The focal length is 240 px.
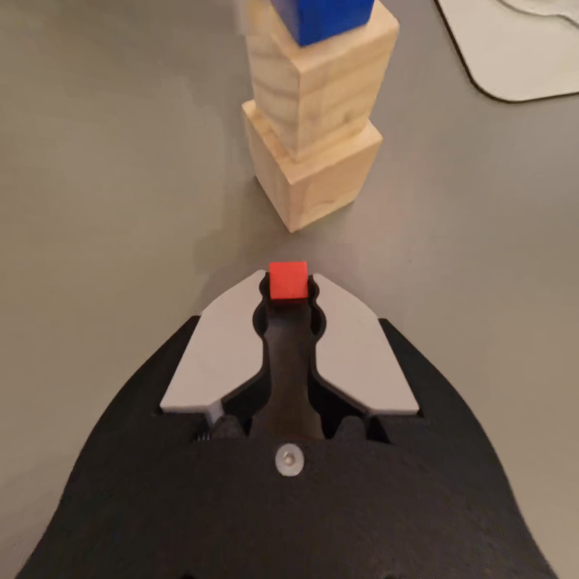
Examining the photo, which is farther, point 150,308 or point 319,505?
point 150,308

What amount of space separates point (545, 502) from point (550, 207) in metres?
0.175

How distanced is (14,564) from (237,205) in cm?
21.7

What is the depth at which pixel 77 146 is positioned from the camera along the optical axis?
6.76 inches

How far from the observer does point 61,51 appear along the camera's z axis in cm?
19.1

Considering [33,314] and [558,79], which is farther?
[558,79]

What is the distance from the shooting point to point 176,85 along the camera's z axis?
0.184 m

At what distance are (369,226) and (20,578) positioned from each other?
0.178 meters

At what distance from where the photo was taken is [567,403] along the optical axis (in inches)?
5.34

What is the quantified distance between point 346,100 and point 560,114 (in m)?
0.207

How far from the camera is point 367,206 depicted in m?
0.163

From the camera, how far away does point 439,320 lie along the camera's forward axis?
5.76 inches

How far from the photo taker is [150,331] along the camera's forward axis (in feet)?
0.471

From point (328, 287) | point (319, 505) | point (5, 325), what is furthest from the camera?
point (5, 325)

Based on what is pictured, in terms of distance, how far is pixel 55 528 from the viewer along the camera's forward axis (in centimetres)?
4.4

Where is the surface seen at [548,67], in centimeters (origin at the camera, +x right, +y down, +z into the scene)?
(19.8, -17.0, 18.6)

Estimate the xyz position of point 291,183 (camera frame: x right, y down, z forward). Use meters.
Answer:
(0.001, -0.048, 0.110)

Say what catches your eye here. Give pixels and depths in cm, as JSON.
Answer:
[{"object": "cube tower", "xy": [316, 150], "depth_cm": 10.9}, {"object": "little red cube", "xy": [287, 280], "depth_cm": 12.7}]
